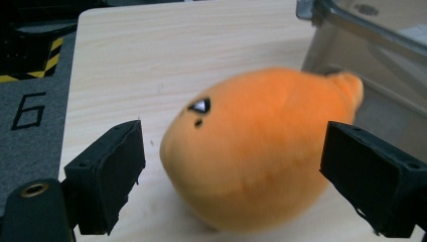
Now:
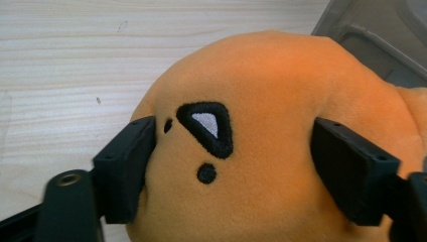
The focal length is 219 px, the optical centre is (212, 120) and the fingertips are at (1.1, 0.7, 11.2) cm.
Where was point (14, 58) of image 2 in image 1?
[93, 120]
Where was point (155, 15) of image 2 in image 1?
[182, 77]
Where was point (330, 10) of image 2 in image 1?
[310, 54]
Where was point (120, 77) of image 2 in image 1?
[164, 125]
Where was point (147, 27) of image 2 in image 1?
[177, 87]
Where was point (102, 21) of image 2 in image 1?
[145, 86]
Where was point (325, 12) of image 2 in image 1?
[306, 56]
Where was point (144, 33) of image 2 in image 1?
[176, 91]
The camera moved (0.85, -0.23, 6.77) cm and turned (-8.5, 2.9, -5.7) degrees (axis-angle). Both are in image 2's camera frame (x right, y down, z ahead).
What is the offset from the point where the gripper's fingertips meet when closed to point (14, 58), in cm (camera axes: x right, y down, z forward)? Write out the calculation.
Same point in image 1: (93, 120)
Lens distortion: small
Corrected for the turn = (93, 120) rotated by (8.5, -2.9, 5.7) degrees = (79, 74)
Parallax in x = 79 - 14 = 65 px
Pixels from centre = 79 - 212 = -133 px
Depth = (focal length * move right - pixels from centre * move ahead) / parallax = (219 * 0.85 - (-133) * 6.77) / 65 = (186.15 - (-900.41)) / 65 = 1086.56 / 65 = 16.7 cm
Right of the camera ~ -15.3 cm
Down from the camera ~ -4.8 cm
From the fingertips = (right, down, depth) - fingertips = (-15.3, -4.8, 16.7) - (1.1, 0.7, 11.2) = (-16.4, -5.5, 5.5) cm
Between the fingers? no
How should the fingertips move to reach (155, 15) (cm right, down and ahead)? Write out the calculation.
Same point in image 1: (182, 77)
Lens distortion: small
Corrected for the turn = (182, 77) rotated by (8.5, -2.9, 5.7) degrees = (175, 38)
Parallax in y = 38 - 15 = 23 px
Pixels from centre = 38 - 120 = -82 px
Depth = (focal length * move down - pixels from centre * move ahead) / parallax = (219 * (-0.23) - (-82) * 6.77) / 23 = (-50.37 - (-555.14)) / 23 = 504.77 / 23 = 21.9 cm
Right of the camera = (x - centre x) * depth / focal length = (155 - 212) * 21.9 / 219 = -5.7 cm
Down from the camera = (y - centre y) * depth / focal length = (15 - 120) * 21.9 / 219 = -10.5 cm
From the fingertips = (right, down, depth) - fingertips = (-5.7, -10.5, 21.9) - (1.1, 0.7, 11.2) = (-6.8, -11.2, 10.7) cm
Between the fingers? no
